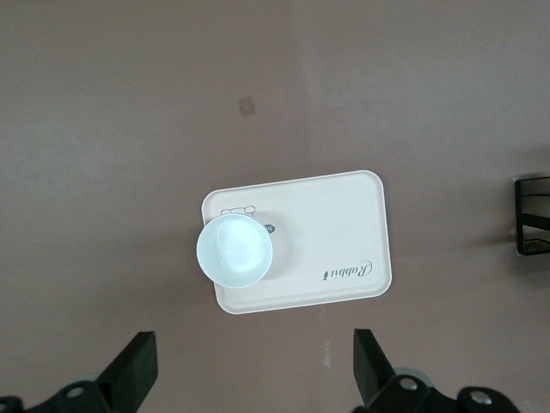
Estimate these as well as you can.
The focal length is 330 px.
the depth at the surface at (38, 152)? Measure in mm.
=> 562
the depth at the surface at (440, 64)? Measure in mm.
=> 535
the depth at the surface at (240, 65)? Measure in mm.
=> 539
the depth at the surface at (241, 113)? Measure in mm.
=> 549
